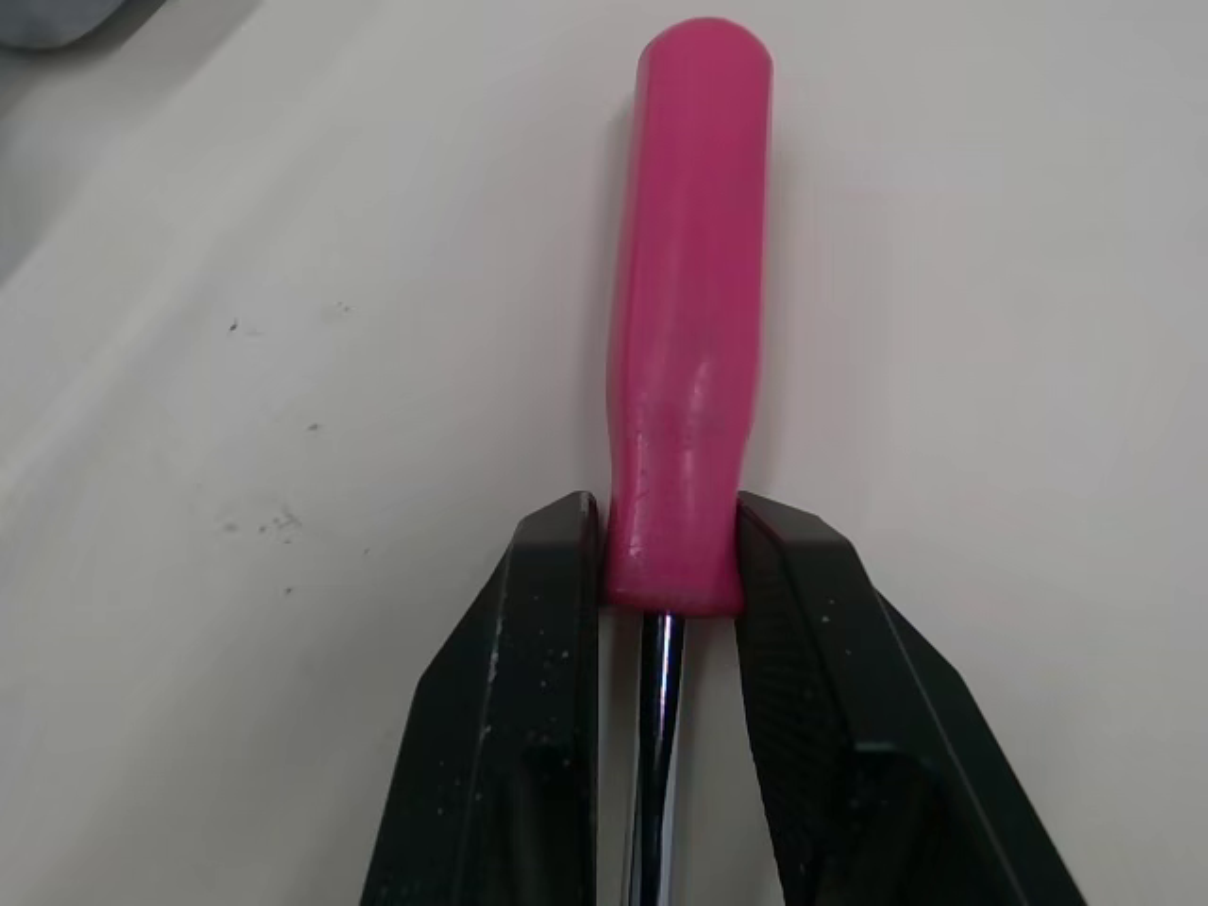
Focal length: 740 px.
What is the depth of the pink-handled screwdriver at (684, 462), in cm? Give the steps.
Actual size ~ 1.6 cm
Endpoints: (613, 457), (741, 467)
Apparent size = sqrt((741 - 613)**2 + (467 - 457)**2) = 128 px
Depth = focal length * actual size / apparent size = 740 * 1.6 / 128 = 9.2 cm
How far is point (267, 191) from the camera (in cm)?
11.7
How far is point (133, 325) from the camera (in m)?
0.110
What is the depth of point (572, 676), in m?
0.062
